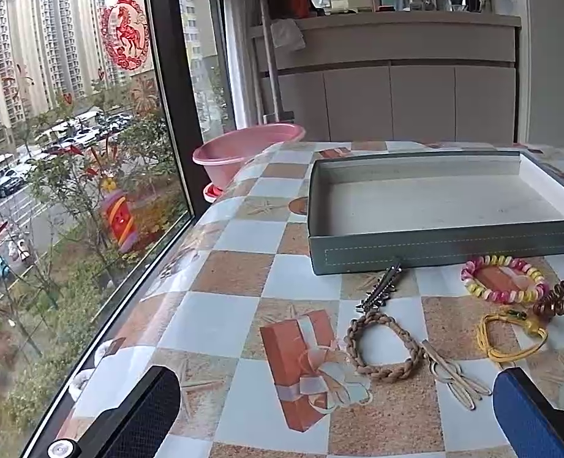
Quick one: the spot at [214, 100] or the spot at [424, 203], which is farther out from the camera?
I think the spot at [214, 100].
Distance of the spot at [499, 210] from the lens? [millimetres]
It's roughly 360 mm from the lens.
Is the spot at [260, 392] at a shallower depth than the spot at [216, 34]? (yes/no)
Yes
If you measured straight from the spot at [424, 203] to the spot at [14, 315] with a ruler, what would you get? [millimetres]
Roughly 833 mm.
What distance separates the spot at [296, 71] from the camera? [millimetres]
The depth is 1586 mm.
